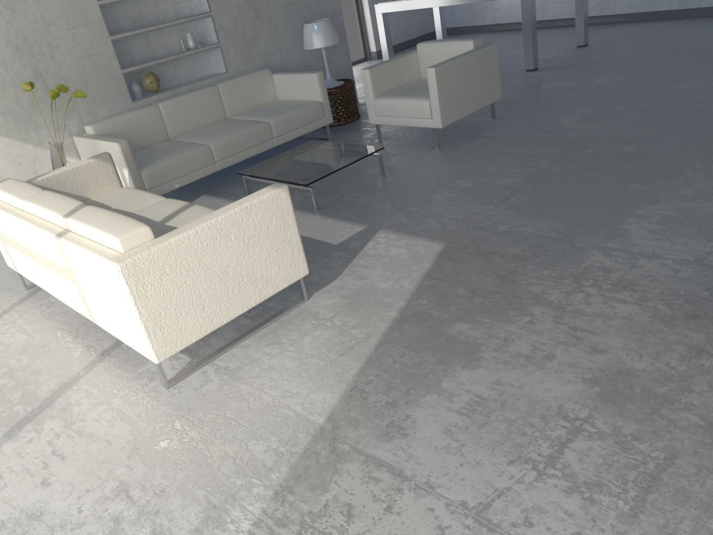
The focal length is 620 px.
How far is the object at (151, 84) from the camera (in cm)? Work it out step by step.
Endpoints: (151, 71), (151, 93)
Physical span: about 17.6 cm
Apparent span = 93 - 71 = 22 px
Depth = focal length * physical span / apparent span = 620 * 17.6 / 22 = 496.0 cm
